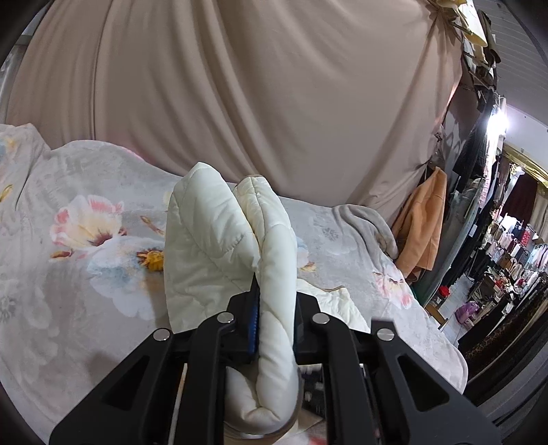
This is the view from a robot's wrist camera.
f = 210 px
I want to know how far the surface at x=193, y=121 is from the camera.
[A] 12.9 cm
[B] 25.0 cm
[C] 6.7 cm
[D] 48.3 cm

[D] 48.3 cm

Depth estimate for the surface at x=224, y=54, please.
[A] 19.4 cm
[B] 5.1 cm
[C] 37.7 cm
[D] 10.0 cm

[C] 37.7 cm

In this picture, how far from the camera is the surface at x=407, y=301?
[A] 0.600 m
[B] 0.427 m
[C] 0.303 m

[A] 0.600 m

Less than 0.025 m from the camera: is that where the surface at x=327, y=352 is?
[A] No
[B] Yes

[A] No

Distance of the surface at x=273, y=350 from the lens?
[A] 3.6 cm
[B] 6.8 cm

[B] 6.8 cm

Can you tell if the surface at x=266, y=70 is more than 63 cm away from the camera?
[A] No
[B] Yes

[A] No

